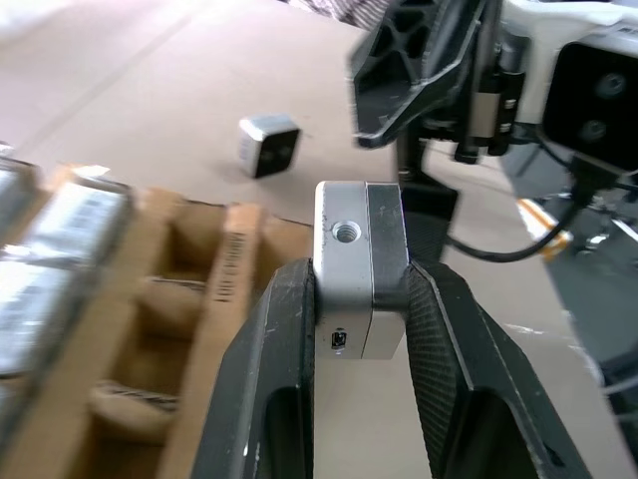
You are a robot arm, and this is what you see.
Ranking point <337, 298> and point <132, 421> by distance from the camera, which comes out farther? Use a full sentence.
Between point <337, 298> and point <132, 421>, the greater distance from the camera belongs to point <132, 421>.

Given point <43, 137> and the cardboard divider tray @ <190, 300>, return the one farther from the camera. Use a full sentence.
Given point <43, 137> and the cardboard divider tray @ <190, 300>, the farther one from the lens is point <43, 137>.

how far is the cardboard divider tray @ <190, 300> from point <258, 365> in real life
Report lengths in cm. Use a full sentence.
The segment joining point <258, 365> and the cardboard divider tray @ <190, 300> has a length of 10.6 centimetres.

